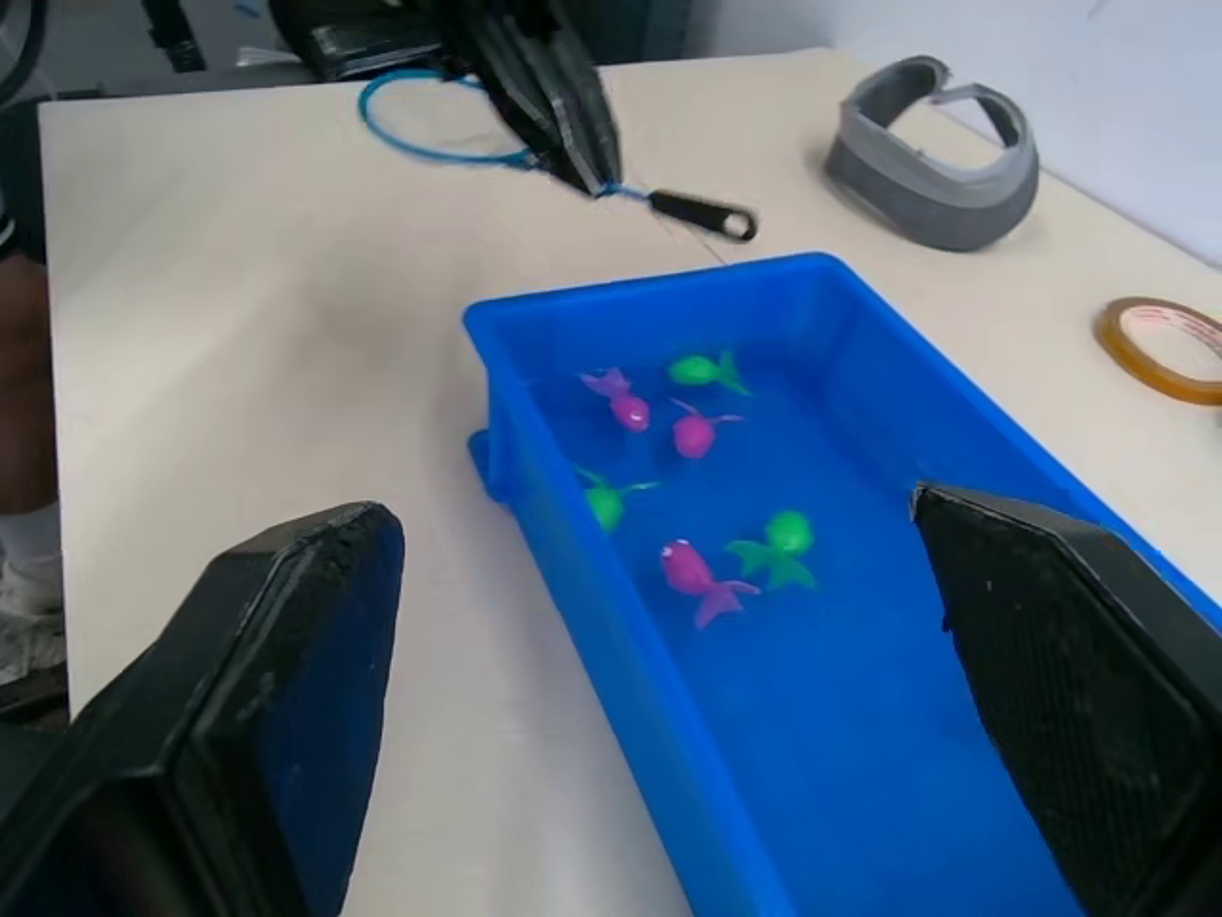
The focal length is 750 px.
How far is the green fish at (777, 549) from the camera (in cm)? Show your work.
Actual size ≈ 3.5 cm
Endpoints: (726, 549), (808, 549)
Size in pixels = 808 − 726 = 82 px
Distance from the camera = focal length × actual size / size in pixels = 750 × 3.5 / 82 = 32.0 cm
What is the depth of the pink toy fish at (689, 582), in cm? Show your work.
Actual size ≈ 3.3 cm
Endpoints: (661, 563), (733, 611)
Size in pixels = √((733 − 661)² + (611 − 563)²) = 87 px
Distance from the camera = focal length × actual size / size in pixels = 750 × 3.3 / 87 = 28.4 cm
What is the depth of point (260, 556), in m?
0.073
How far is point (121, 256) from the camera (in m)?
0.431
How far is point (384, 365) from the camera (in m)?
0.388
